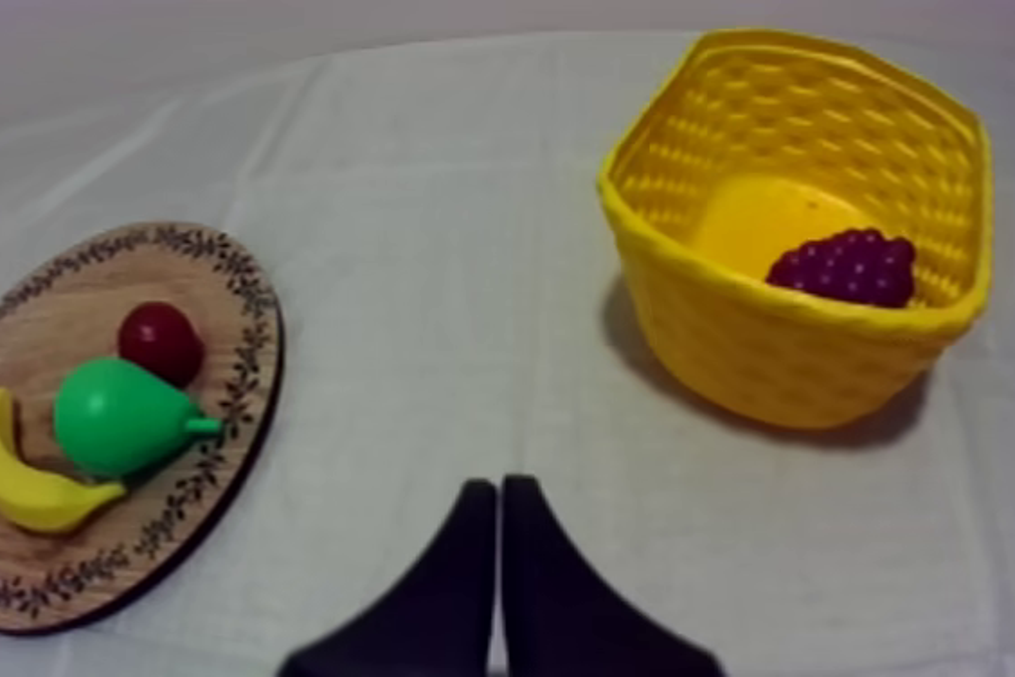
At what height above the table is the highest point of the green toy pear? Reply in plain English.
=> Its top is 58 mm up.
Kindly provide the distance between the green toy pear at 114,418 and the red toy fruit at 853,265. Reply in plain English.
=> Roughly 390 mm in a straight line.
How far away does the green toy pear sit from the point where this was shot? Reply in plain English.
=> Somewhere near 308 mm.
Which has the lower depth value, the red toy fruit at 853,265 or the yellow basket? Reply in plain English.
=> Going with the red toy fruit.
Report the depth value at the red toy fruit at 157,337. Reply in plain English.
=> The camera is 353 mm from the red toy fruit at 157,337.
